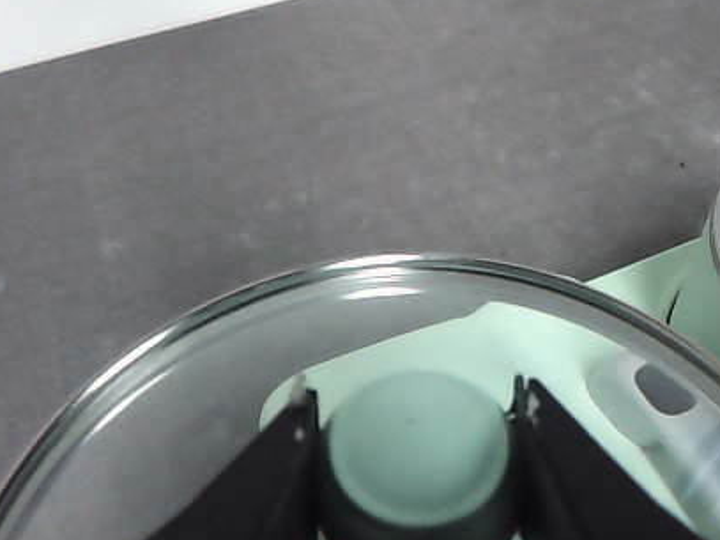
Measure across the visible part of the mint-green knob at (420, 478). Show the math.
Real size ≈ 2.5 cm
Opposite edges: (322, 478), (508, 478)
Size in pixels = 508 - 322 = 186 px
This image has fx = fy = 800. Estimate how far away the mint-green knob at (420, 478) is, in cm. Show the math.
Depth = focal length · real size / size in pixels = 800 · 2.5 / 186 = 10.8 cm
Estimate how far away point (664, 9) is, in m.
0.655
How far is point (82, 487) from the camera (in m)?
0.156
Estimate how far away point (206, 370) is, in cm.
17.6
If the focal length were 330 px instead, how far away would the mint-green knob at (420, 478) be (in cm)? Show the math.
Depth = focal length · real size / size in pixels = 330 · 2.5 / 186 = 4.4 cm
